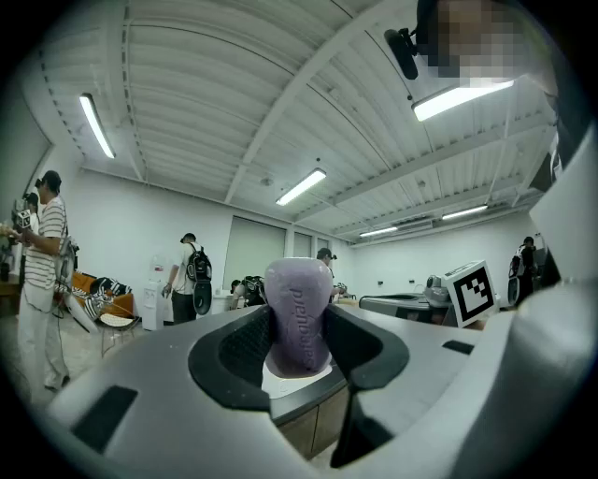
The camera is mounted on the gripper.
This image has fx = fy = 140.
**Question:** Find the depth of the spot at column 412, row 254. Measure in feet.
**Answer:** 13 feet

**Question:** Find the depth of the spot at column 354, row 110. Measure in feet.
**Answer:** 4 feet

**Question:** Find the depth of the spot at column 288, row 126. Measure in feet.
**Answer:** 5 feet

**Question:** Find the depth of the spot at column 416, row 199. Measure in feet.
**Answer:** 9 feet

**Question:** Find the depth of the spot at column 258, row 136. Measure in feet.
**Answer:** 5 feet

